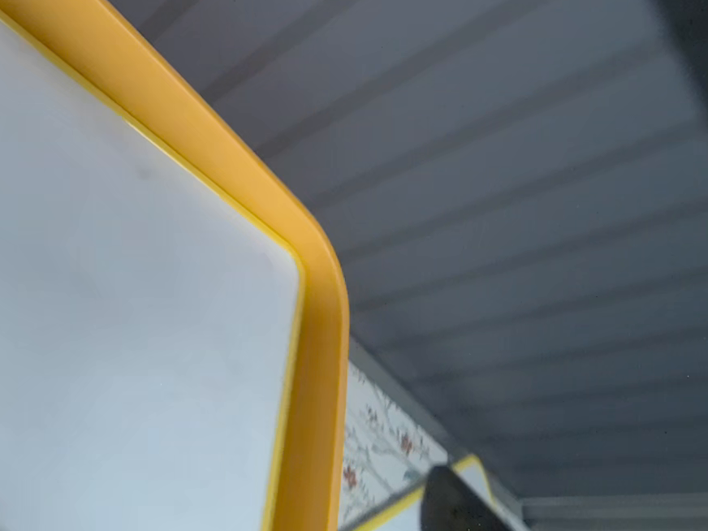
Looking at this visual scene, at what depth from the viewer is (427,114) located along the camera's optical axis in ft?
1.16

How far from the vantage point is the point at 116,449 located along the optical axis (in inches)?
9.00

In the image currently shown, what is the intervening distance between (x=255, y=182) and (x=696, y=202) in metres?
0.26

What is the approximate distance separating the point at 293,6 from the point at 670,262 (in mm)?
292

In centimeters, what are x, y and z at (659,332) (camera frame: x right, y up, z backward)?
(20.7, -4.0, -48.0)

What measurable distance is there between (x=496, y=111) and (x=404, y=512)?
303 millimetres

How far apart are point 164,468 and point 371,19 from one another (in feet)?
0.80

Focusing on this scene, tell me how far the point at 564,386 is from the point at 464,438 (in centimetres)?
13.1

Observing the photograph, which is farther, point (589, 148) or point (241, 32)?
point (589, 148)

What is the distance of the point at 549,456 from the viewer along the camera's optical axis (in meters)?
0.63

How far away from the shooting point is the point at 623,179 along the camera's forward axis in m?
0.38

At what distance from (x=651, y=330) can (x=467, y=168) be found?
193 millimetres

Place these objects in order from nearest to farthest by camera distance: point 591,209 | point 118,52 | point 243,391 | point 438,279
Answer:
point 118,52 → point 243,391 → point 591,209 → point 438,279

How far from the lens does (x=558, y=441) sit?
0.61 m

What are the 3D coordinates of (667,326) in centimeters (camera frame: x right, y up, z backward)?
(21.0, -3.5, -47.5)

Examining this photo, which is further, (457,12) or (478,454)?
(478,454)

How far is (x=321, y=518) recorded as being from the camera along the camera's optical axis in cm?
27.4

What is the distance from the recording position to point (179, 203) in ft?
1.02

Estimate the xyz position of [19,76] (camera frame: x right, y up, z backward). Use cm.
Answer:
(-17.8, 9.4, -25.1)

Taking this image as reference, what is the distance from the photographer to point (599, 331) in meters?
0.49

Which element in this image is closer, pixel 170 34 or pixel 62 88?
pixel 62 88

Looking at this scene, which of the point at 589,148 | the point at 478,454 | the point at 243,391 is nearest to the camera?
the point at 243,391

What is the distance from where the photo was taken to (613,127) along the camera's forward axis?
355 millimetres
